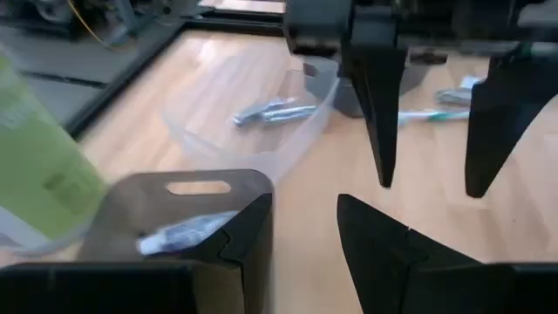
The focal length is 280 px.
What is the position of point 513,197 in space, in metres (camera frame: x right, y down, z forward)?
(0.260, 0.042, 0.313)

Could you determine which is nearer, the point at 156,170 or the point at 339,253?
the point at 339,253

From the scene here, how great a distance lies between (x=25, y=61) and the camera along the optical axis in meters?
2.22

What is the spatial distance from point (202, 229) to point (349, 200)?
20.1 centimetres

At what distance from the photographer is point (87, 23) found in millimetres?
2482

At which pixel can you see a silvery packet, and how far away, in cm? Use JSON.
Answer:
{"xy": [269, 106], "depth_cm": 40.9}

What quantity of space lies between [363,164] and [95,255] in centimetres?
28.5

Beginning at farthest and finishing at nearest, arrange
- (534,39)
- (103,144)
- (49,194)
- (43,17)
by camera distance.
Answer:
(43,17) → (103,144) → (49,194) → (534,39)

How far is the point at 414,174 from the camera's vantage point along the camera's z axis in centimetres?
33.7

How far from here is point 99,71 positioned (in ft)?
6.96

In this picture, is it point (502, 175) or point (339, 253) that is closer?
point (339, 253)

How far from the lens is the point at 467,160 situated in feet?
0.54

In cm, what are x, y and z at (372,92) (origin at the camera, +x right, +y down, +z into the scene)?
(4.7, -3.5, 14.6)

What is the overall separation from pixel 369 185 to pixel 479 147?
0.579ft

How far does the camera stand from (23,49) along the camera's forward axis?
234.9 centimetres

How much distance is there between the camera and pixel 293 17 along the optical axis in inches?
5.25

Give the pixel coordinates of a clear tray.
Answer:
(261, 131)

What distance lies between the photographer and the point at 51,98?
1.90 m

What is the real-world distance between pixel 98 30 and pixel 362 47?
10.331 ft
